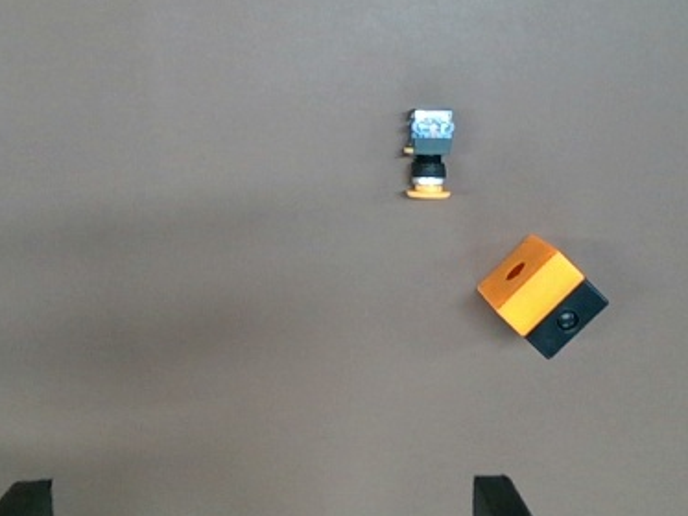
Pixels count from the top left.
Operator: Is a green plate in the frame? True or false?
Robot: False.
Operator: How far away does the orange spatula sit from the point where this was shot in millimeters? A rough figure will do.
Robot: Not in the image.
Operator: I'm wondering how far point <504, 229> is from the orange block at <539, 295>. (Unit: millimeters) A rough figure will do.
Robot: 86 mm.
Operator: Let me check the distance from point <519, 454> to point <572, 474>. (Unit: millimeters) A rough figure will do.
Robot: 59 mm.
